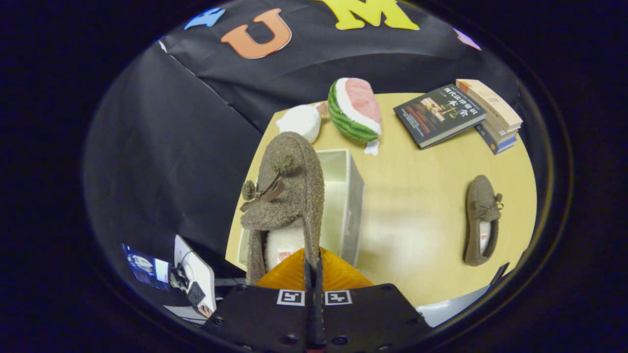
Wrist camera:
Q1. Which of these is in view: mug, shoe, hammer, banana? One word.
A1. Shoe

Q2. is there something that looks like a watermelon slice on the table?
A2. Yes, there is.

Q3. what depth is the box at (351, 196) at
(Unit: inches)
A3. 9.6

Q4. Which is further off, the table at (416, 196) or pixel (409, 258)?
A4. table at (416, 196)

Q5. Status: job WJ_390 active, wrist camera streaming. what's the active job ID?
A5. WJ_390

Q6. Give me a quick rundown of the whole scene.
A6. A gripper with orange fingers is at a light wood table, with a brown fuzzy slipper right at its fingers above a pale open box. A matching slipper sits on the right, and a watermelon-like plush and some books are toward the back. The surroundings are draped in black, with big colorful letters at the top.

